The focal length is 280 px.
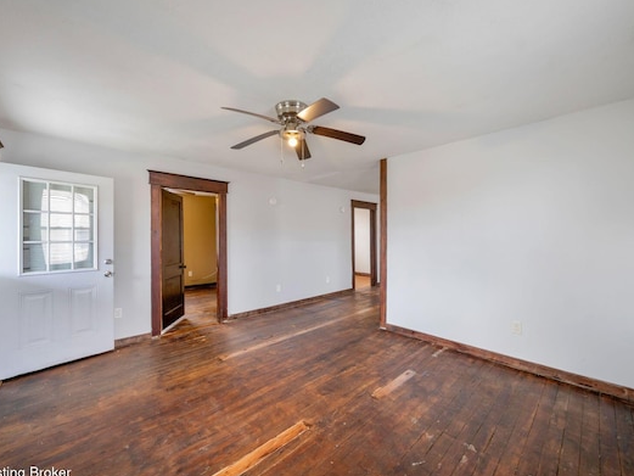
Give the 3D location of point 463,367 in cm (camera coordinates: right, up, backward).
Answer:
(145, -127, -275)

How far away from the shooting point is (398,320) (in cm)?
370

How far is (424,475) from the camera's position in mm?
1517

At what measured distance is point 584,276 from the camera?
2.35 meters

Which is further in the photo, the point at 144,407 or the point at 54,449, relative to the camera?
the point at 144,407

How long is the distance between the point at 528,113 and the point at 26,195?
15.3 ft

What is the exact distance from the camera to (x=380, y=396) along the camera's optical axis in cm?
227

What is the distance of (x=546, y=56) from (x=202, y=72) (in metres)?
2.10

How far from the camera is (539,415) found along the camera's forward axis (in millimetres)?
1996

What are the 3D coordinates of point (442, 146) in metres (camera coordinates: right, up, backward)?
(1.48, 1.07, -3.25)

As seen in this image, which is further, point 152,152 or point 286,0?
point 152,152

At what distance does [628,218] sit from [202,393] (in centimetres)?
371

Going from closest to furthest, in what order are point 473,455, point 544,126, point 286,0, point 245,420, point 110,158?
point 286,0 → point 473,455 → point 245,420 → point 544,126 → point 110,158

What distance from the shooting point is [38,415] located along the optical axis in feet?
6.95

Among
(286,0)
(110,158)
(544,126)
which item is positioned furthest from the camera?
(110,158)

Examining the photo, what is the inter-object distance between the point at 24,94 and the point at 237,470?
2958 millimetres

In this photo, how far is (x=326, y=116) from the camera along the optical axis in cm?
241

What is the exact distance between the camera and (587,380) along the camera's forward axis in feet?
7.64

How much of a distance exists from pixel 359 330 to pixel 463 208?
203 cm

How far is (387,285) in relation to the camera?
382 centimetres

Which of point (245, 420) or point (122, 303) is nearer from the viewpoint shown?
point (245, 420)

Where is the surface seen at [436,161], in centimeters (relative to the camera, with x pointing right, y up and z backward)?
(143, 91, -332)

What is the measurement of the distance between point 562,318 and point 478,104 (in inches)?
79.4
